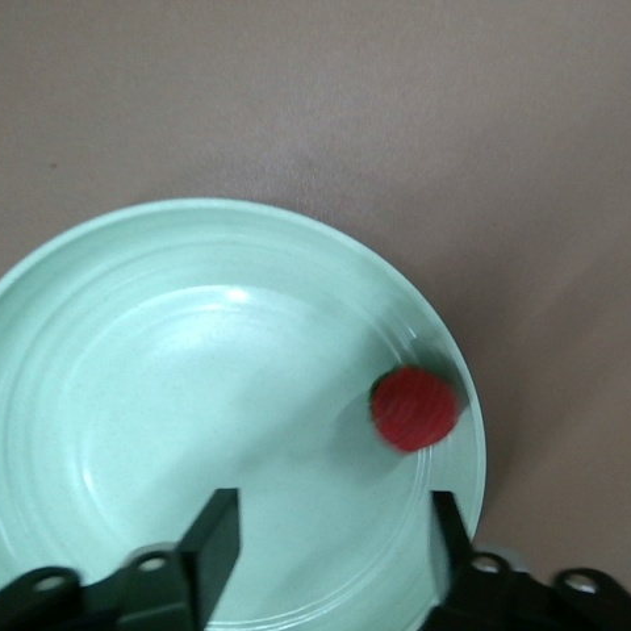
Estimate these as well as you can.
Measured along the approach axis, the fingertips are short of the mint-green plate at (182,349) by 35 mm.
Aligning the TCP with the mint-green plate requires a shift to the left.
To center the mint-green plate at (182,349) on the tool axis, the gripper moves 60 mm to the left and 49 mm up.
